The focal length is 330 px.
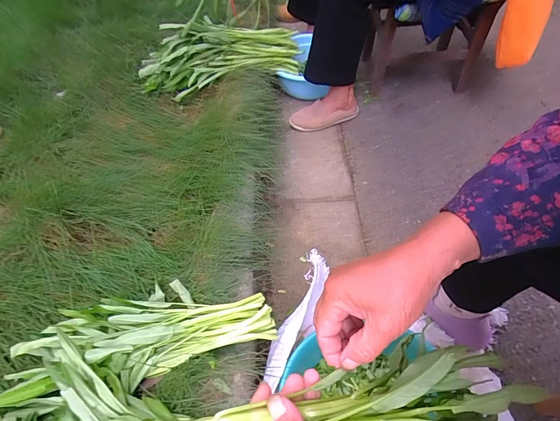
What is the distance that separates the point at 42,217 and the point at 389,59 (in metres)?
1.080

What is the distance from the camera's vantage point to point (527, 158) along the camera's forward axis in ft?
0.861

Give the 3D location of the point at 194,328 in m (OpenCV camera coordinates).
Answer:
(-0.137, 0.188, 0.530)

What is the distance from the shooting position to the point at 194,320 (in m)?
0.538

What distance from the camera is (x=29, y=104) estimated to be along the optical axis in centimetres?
104.6

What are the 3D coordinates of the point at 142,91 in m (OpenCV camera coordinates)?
(-0.460, -0.395, 1.125)

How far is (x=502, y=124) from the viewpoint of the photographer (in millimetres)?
1050

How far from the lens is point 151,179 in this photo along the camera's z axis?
2.796 feet

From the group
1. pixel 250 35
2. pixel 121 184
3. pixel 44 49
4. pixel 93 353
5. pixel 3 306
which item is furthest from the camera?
pixel 44 49

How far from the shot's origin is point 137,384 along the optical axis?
49.4 cm

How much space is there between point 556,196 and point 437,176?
28.29 inches

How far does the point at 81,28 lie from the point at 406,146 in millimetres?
1393

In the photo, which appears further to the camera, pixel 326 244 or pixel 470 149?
pixel 470 149

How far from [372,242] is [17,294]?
0.767 m

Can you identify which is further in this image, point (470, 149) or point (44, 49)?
point (44, 49)

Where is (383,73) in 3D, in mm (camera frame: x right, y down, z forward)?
(352, -465, 1143)

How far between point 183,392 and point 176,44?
1023 mm

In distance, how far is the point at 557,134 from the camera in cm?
26.1

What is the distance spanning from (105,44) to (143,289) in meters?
1.129

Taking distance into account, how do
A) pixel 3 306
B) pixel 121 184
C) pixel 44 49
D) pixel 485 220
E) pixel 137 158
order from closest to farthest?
1. pixel 485 220
2. pixel 3 306
3. pixel 121 184
4. pixel 137 158
5. pixel 44 49

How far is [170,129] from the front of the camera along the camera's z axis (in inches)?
39.58

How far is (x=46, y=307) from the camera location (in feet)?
2.065

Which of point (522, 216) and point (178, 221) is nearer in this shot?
point (522, 216)
